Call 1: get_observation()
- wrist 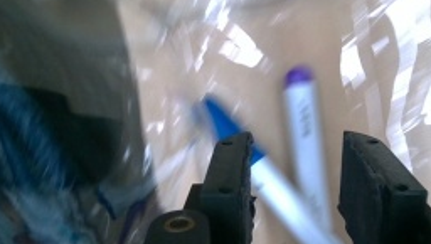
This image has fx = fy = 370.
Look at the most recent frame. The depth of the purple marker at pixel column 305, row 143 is 17.5 centimetres.
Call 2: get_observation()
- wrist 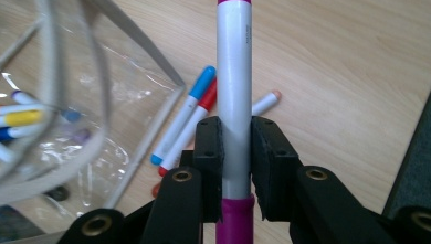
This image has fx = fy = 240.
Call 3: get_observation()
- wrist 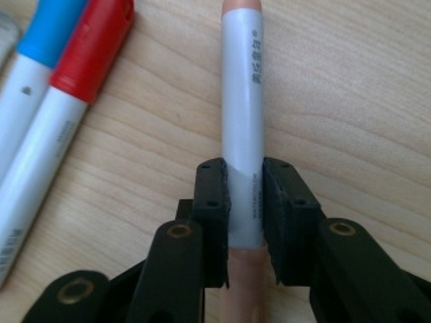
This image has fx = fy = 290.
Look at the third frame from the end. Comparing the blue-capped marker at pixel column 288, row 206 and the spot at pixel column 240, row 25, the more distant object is the spot at pixel column 240, row 25.
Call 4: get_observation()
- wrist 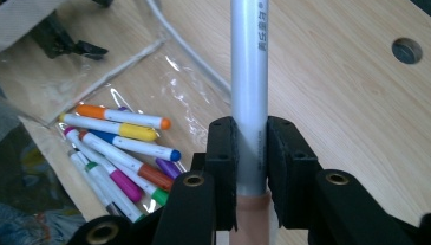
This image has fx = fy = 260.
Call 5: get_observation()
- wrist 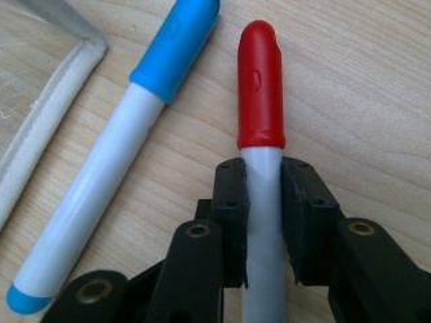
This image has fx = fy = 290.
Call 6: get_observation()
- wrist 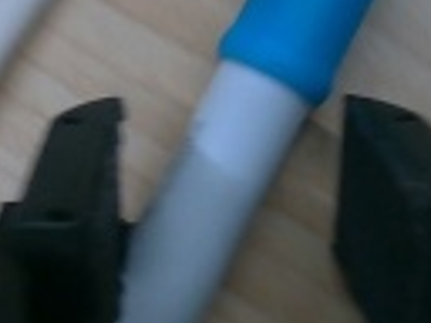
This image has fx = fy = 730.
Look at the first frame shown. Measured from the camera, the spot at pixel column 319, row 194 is 17.6 centimetres away.
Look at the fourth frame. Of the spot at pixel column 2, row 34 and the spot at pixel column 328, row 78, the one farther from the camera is the spot at pixel column 328, row 78.
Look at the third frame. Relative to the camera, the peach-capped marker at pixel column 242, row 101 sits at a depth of 8.6 centimetres.
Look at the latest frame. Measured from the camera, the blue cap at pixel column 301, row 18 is 10.3 centimetres away.
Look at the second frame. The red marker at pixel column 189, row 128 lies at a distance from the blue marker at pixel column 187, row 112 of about 2.0 centimetres.
